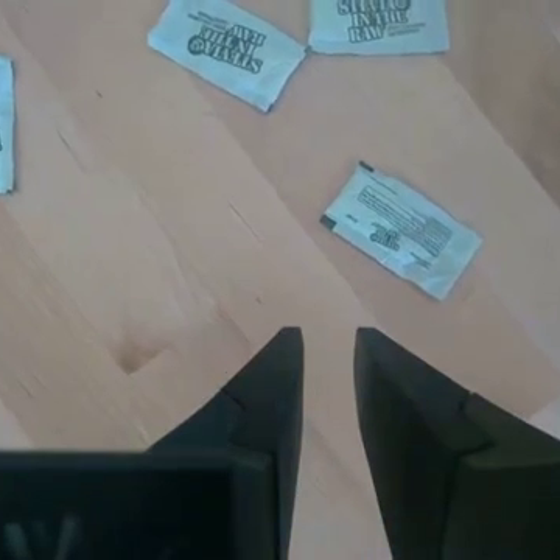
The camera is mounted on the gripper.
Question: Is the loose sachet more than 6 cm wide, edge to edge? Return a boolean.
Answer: false

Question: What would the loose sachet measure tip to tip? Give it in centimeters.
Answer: about 6.1 cm

